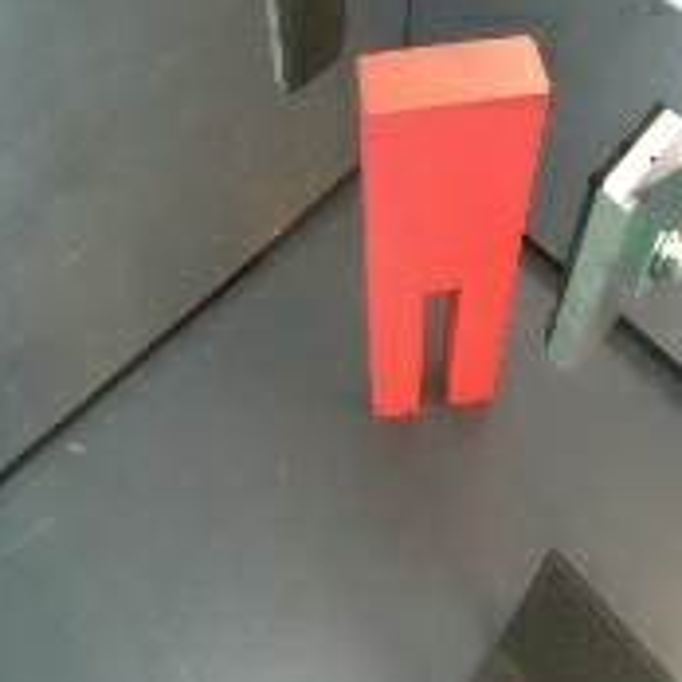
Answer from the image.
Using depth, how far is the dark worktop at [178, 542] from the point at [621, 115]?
11.4 inches
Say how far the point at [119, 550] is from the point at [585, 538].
8.7 inches
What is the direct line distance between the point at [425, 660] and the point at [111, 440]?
7.0 inches
